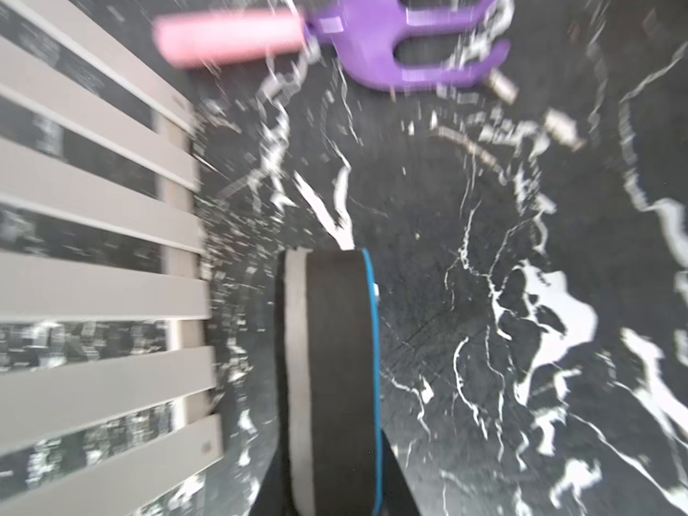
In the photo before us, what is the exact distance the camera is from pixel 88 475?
0.14 metres

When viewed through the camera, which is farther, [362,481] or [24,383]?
[24,383]

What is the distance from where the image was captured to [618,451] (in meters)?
0.16

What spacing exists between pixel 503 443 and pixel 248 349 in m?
0.13

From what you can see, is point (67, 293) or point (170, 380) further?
point (170, 380)

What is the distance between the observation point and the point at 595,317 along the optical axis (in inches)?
6.48

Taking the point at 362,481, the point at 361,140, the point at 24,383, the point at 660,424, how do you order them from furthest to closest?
the point at 361,140, the point at 660,424, the point at 24,383, the point at 362,481

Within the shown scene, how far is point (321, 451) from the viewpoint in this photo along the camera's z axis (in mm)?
63

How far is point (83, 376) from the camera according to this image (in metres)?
0.14

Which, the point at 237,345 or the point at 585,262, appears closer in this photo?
the point at 585,262

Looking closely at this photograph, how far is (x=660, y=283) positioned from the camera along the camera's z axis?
160 mm

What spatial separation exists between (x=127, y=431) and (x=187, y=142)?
0.556ft

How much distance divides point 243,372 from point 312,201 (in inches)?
3.80

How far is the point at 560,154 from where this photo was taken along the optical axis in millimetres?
175

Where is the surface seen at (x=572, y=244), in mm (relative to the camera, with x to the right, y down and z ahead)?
(103, -6, 170)

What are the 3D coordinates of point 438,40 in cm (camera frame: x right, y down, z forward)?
(5.2, -11.2, 19.9)

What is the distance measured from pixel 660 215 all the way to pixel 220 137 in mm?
234

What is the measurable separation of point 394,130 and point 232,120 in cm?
10.5

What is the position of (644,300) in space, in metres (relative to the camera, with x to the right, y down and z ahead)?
(0.127, 0.016, 0.161)

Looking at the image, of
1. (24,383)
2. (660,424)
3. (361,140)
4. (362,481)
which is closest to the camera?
(362,481)

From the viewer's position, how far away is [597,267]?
0.546 feet

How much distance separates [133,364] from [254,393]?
0.217ft

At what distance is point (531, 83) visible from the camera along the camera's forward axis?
183 millimetres
